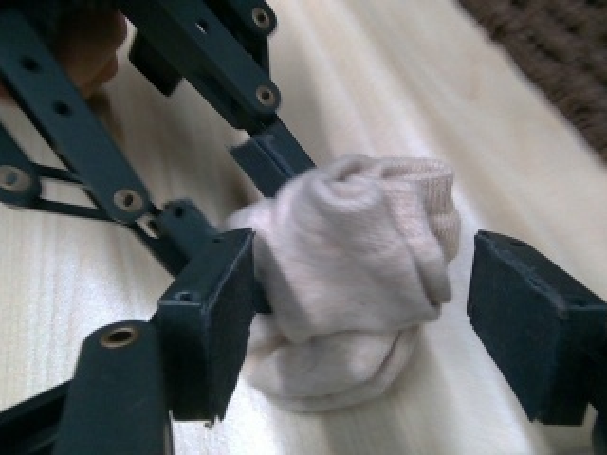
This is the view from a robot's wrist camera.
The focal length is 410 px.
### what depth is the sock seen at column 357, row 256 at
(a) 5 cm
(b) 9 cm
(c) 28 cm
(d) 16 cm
b

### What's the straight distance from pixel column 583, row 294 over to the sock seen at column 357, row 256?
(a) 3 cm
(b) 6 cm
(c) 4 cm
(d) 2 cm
c

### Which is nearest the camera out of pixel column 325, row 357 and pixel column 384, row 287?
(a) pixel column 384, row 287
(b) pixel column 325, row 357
a

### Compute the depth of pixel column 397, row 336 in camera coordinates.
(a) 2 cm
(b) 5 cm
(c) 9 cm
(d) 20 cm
c

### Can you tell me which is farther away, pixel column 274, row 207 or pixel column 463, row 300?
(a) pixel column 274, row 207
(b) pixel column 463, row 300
b

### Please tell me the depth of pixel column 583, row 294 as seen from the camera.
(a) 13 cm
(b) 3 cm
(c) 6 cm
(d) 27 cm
c

